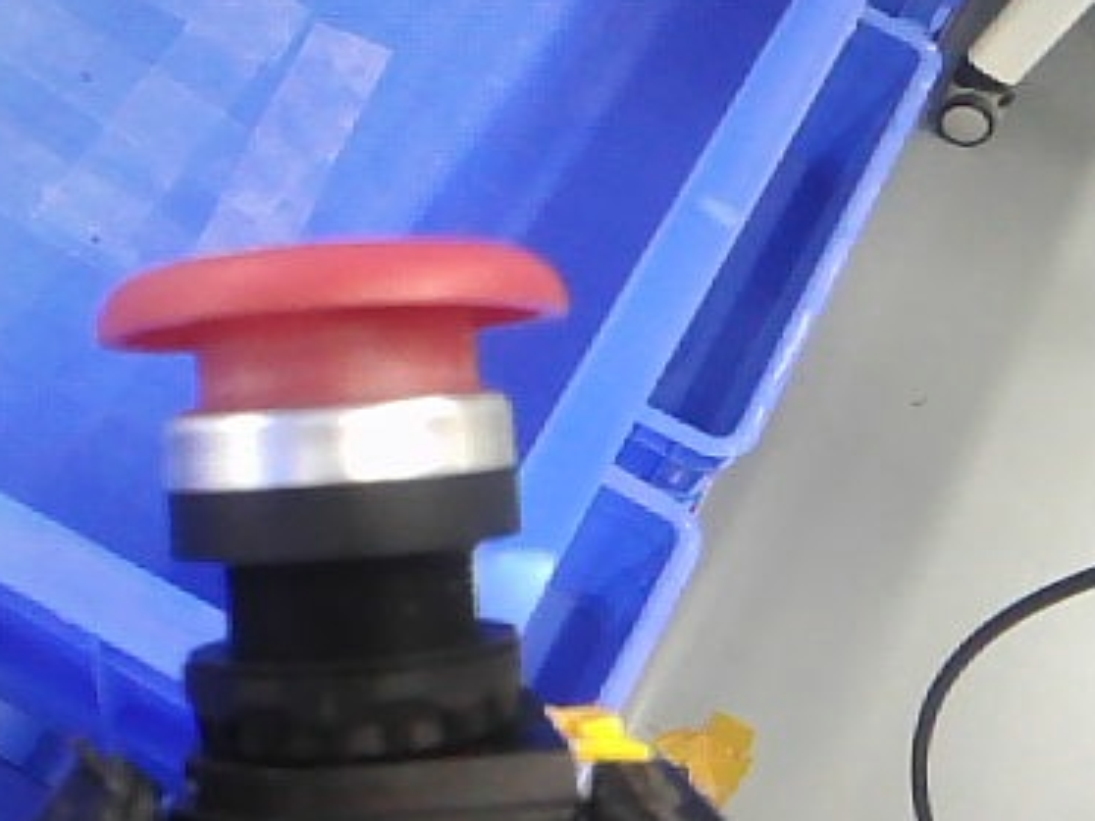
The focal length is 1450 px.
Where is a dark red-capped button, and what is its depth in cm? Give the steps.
Pixel: (307, 325)
Edge pixels: (101, 337), (563, 311)
Size in pixels = √((563 - 101)² + (337 - 311)²) = 463 px
Physical size ≈ 3.8 cm
Distance from the camera = focal length × physical size / size in pixels = 1450 × 3.8 / 463 = 11.9 cm
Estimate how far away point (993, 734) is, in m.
1.310
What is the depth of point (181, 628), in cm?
25.7
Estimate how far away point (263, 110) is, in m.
0.526
